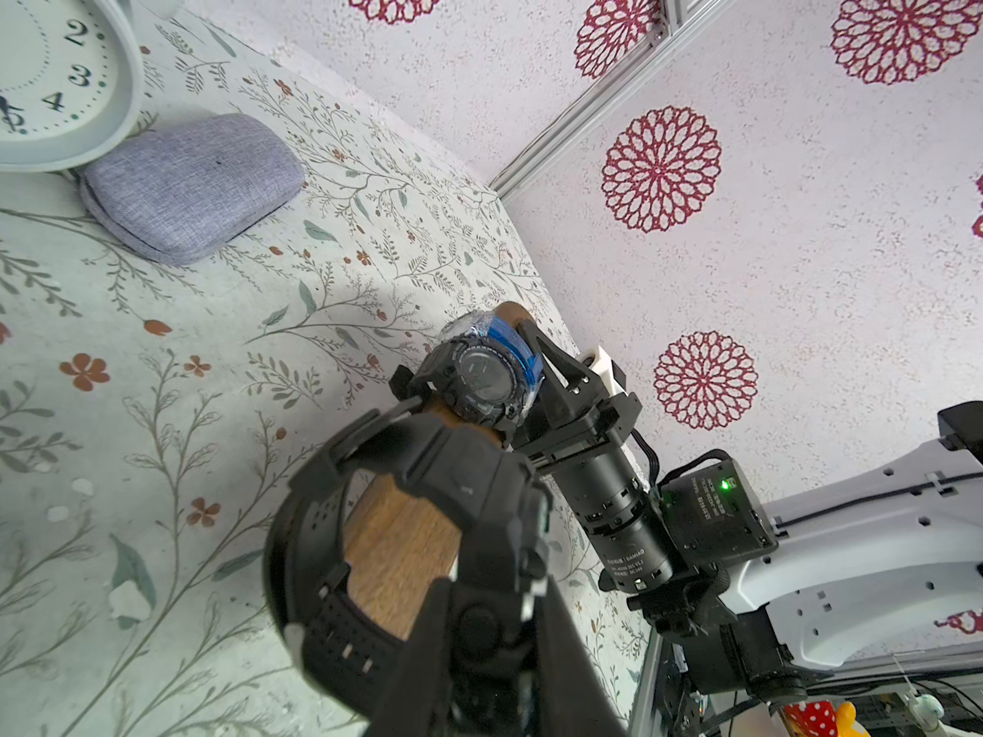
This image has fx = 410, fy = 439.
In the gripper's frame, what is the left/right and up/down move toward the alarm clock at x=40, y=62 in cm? 18.3 to the left / 11.5 up
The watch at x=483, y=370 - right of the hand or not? No
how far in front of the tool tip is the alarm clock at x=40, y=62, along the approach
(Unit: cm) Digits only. 13.4
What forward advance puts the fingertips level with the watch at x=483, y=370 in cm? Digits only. 14.4
